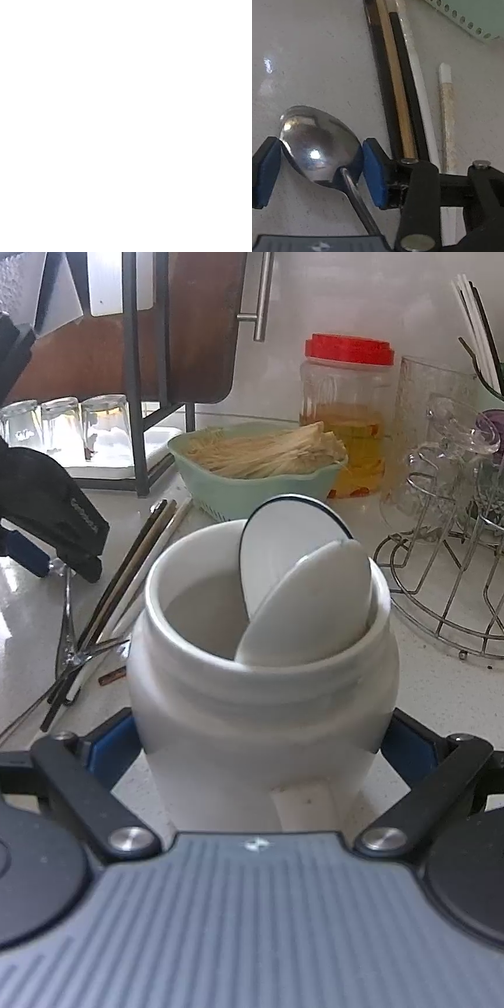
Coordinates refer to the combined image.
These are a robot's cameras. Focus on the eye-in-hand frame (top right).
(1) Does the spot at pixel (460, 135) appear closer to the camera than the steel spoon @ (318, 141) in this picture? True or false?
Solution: False
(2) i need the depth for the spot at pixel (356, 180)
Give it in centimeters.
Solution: 15 cm
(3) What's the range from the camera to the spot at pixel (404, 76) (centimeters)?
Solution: 20 cm
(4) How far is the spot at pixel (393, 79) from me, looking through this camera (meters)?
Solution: 0.20 m
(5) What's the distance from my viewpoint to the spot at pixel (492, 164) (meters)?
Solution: 0.20 m
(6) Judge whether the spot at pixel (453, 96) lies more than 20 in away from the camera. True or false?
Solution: False
